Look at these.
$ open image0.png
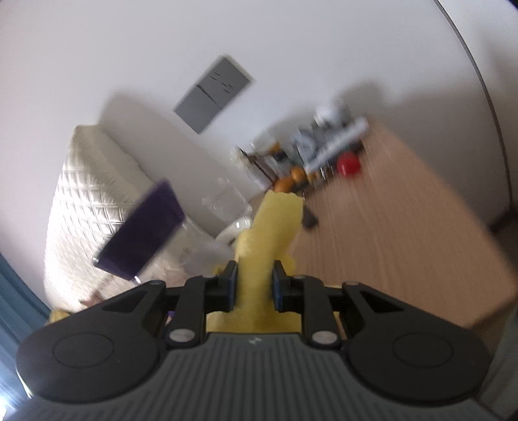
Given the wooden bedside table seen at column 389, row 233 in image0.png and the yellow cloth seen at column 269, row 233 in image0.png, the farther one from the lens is the wooden bedside table.
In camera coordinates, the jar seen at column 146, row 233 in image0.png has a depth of 165 millimeters.
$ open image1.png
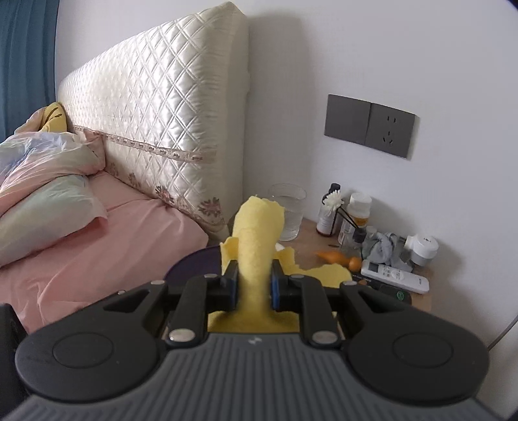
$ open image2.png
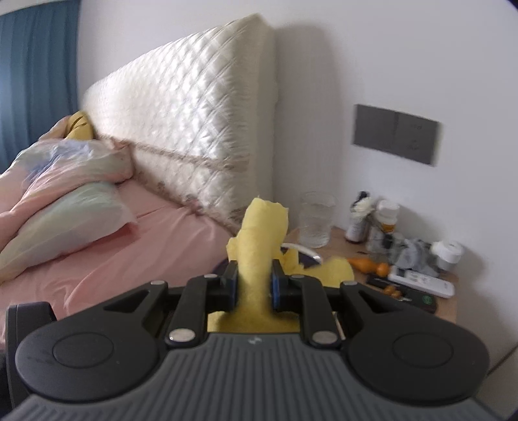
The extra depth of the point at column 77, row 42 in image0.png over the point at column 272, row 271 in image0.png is 303 millimeters.
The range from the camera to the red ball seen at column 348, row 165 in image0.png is 313 millimeters.
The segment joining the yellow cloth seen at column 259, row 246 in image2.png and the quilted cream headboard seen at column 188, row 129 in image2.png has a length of 512 millimeters.
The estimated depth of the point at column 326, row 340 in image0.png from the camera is 54 millimeters.
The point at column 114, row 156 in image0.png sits 549 millimeters from the camera.
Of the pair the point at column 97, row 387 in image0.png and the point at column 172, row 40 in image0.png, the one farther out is the point at column 172, row 40 in image0.png.
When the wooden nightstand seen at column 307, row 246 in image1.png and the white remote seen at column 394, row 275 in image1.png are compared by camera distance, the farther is the wooden nightstand.
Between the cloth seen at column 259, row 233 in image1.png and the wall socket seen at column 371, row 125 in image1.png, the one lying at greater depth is the wall socket.
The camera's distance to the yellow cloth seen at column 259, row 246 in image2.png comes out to 138 millimeters.
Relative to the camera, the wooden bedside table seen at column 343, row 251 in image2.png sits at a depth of 476 millimeters.
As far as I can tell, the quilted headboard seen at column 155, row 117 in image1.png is 531 millimeters from the camera.
